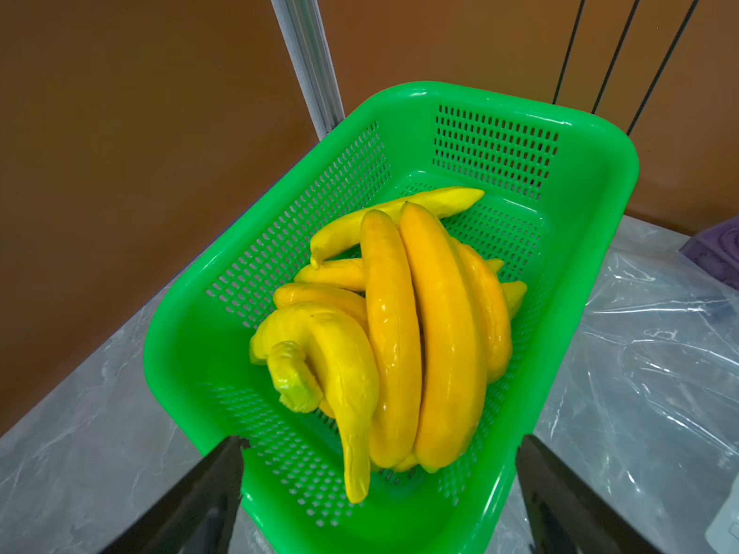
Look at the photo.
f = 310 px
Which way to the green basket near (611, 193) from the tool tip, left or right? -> Right
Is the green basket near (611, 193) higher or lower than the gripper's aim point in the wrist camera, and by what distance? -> 3.3 centimetres up
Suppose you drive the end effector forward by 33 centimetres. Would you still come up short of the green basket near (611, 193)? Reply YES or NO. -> NO
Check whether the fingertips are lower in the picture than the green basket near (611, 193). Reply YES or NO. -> YES
